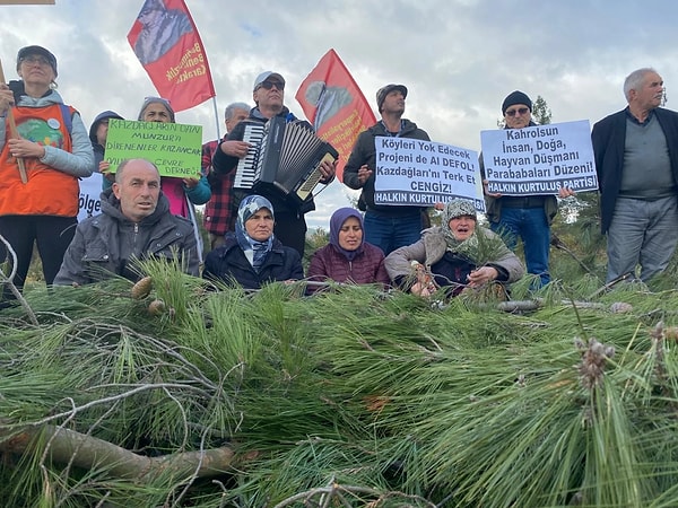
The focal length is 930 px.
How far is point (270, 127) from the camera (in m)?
5.23
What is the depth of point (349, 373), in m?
2.92
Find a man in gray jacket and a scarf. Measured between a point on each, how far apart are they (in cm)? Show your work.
Man in gray jacket: at (129, 230), depth ≈ 421.0 cm
Scarf: at (246, 239), depth ≈ 462.8 cm
Difference across the image ≈ 49.3 cm
Depth difference = 462.8 − 421.0 = 41.8 cm
Total distance = √(difference across the image² + depth difference²) = √(49.3² + 41.8²) = 64.6 cm
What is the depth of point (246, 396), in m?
2.86
